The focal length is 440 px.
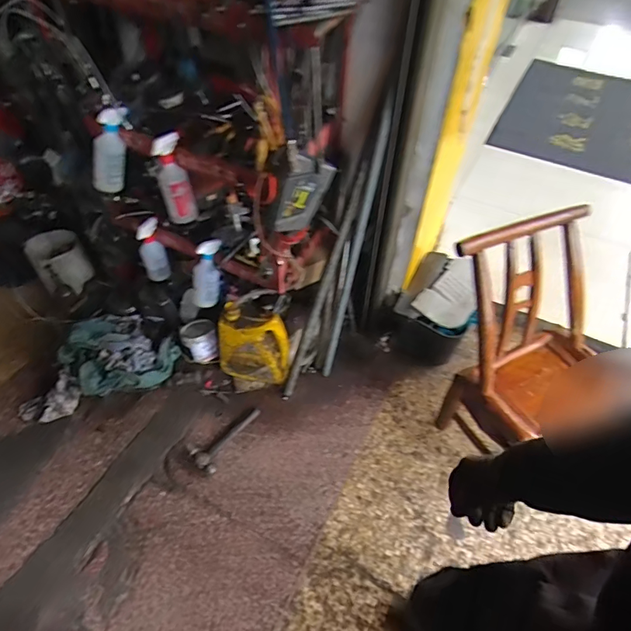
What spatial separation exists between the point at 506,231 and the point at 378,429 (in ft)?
2.492

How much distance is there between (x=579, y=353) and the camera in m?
1.364

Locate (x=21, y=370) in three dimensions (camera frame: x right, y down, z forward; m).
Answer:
(-1.051, 0.197, 1.566)

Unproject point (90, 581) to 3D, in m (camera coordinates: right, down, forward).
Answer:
(-0.600, 0.709, 1.167)

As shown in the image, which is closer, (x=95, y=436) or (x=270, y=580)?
(x=270, y=580)

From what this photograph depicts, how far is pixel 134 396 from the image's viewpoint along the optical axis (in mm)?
1501

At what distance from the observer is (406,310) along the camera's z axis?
1541 millimetres

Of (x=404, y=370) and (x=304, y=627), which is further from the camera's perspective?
(x=404, y=370)

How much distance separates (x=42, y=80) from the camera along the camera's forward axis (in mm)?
1135

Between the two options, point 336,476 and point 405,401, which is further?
point 405,401

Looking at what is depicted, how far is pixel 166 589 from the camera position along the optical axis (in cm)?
115.8

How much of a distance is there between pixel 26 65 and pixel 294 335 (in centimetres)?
103.8

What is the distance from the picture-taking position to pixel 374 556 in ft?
4.052

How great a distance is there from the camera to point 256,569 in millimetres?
1199

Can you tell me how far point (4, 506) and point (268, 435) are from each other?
0.796 meters

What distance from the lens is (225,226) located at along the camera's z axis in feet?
4.506

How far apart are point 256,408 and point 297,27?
1127 millimetres

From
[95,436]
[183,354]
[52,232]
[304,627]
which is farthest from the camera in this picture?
[52,232]

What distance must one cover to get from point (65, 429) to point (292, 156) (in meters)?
1.190

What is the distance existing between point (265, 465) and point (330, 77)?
3.656ft

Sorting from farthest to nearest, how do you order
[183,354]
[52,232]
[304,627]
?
[52,232]
[183,354]
[304,627]

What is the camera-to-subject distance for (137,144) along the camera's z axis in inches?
45.82

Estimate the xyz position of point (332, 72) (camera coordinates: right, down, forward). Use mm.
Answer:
(39, -568, 1025)
